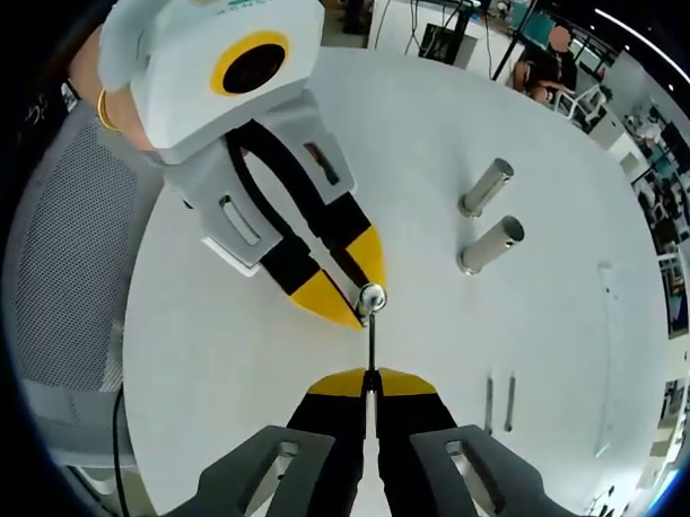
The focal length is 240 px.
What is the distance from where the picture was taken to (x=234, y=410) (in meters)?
0.136

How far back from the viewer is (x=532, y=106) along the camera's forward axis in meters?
0.333

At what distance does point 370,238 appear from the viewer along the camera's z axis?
0.124 meters

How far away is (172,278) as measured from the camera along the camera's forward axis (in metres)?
0.169

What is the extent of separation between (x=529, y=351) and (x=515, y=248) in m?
0.101

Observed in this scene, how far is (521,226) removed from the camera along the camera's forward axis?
126mm

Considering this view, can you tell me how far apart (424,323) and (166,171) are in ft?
0.604

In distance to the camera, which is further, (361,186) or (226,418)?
(361,186)

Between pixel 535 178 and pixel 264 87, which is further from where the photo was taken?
pixel 535 178

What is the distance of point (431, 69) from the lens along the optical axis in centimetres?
32.6

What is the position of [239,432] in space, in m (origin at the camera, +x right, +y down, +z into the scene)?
(-0.080, 0.127, 0.129)

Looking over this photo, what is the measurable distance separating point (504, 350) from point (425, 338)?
0.076 m

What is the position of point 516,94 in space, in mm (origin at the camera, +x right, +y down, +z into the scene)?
(387, -386, 345)

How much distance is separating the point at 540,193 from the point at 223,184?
1.100ft

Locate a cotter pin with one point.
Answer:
(373, 341)

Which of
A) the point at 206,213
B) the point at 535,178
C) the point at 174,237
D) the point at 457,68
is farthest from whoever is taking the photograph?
the point at 457,68

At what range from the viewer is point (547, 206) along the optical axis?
218mm

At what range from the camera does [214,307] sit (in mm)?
163
